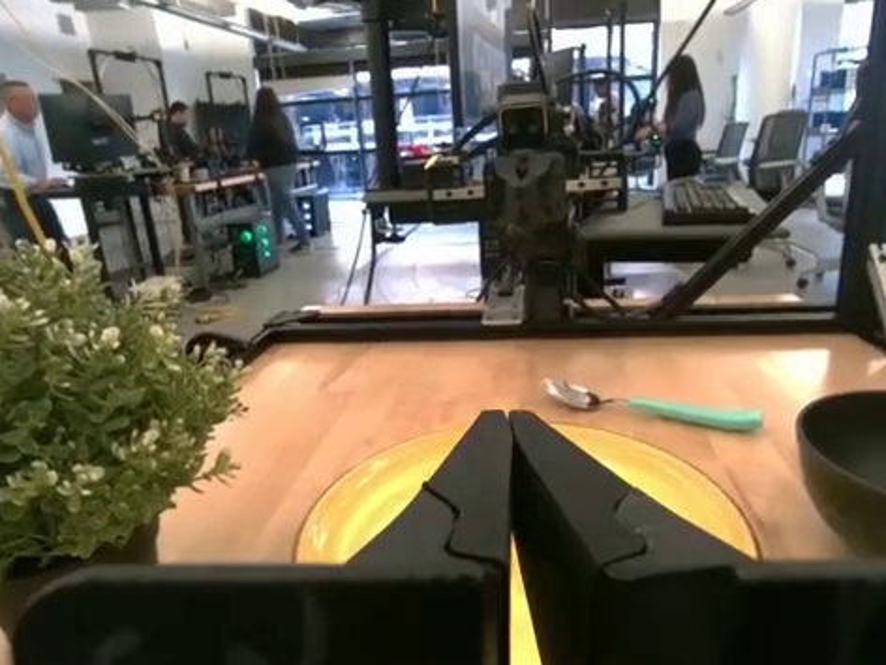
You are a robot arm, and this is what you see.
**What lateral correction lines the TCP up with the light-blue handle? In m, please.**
right by 0.216

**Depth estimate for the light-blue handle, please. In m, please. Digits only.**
0.489

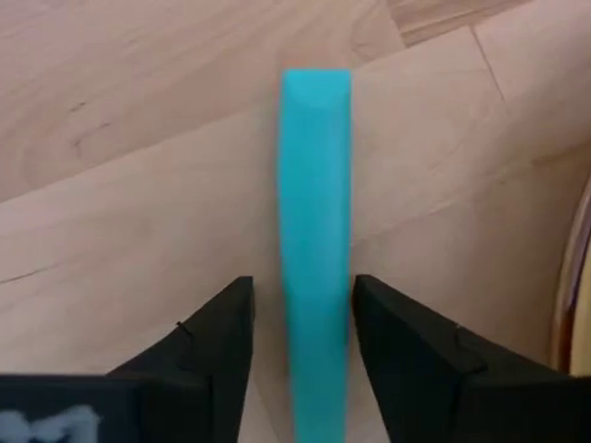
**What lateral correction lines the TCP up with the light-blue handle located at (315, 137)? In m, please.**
right by 0.002

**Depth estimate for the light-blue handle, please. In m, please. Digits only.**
0.097

